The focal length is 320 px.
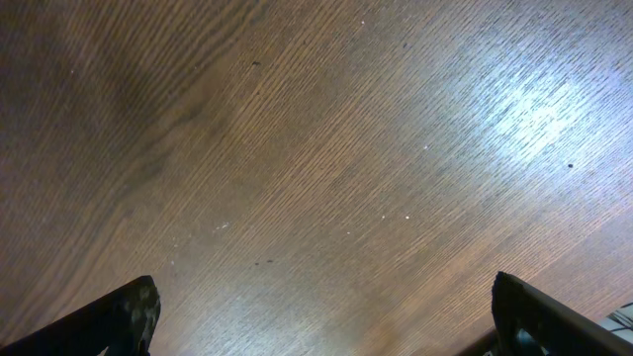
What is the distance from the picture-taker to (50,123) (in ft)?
0.668

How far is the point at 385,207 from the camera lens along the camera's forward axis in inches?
9.23

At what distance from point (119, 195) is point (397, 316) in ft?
0.799

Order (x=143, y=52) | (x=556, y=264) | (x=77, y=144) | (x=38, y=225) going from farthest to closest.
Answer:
(x=556, y=264) → (x=38, y=225) → (x=77, y=144) → (x=143, y=52)

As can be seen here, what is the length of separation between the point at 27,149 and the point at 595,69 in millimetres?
370

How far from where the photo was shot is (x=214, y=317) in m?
0.275

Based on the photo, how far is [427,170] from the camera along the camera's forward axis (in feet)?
0.733

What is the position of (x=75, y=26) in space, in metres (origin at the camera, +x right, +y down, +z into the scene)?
(-0.136, -0.086, 0.182)

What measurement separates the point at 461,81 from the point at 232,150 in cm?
15.3

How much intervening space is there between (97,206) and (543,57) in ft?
1.026

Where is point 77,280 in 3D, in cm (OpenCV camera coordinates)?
(-19.0, 8.4, 25.6)

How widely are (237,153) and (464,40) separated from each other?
15.7 cm

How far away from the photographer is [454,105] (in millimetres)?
205

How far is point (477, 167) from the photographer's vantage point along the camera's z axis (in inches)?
8.79

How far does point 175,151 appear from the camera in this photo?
0.701 ft

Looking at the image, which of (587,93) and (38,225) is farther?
(38,225)

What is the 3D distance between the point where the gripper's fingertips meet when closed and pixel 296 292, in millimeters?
181

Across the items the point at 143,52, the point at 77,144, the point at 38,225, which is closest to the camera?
the point at 143,52

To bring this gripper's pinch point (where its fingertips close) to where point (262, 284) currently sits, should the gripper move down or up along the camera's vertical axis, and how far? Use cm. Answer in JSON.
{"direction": "down", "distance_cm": 5.3}

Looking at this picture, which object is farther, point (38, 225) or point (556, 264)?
point (556, 264)

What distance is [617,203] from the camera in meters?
0.238

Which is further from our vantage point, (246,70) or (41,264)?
(41,264)

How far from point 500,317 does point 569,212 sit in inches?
8.12

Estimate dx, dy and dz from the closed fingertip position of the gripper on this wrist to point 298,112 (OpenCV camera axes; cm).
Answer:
(-1.0, -7.6, 11.0)

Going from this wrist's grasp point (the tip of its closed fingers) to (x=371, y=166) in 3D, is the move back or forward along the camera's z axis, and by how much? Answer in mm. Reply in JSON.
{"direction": "forward", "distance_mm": 126}

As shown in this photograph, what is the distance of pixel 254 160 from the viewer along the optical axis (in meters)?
0.217

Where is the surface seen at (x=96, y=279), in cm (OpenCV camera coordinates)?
(-17.5, 8.3, 25.6)
